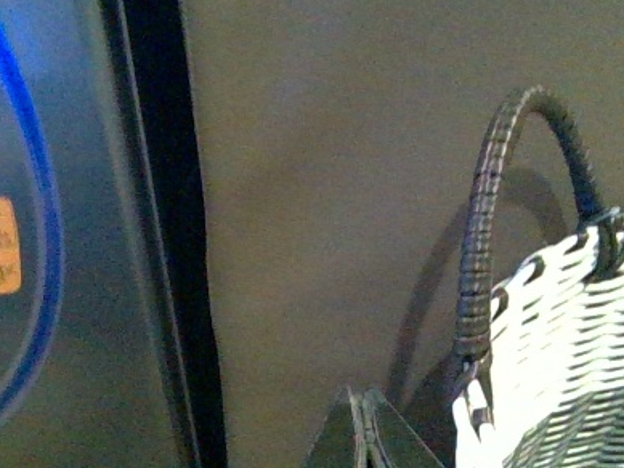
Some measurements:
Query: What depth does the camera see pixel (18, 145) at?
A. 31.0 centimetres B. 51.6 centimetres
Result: A.
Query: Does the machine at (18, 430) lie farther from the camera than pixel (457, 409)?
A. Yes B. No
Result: A.
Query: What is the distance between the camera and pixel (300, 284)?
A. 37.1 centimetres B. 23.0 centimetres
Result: A.
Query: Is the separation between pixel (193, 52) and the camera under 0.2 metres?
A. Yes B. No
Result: B.
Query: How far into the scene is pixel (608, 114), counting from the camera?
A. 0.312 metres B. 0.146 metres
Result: A.
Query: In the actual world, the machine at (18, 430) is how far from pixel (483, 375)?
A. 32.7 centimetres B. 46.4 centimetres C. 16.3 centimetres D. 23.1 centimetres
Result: A.
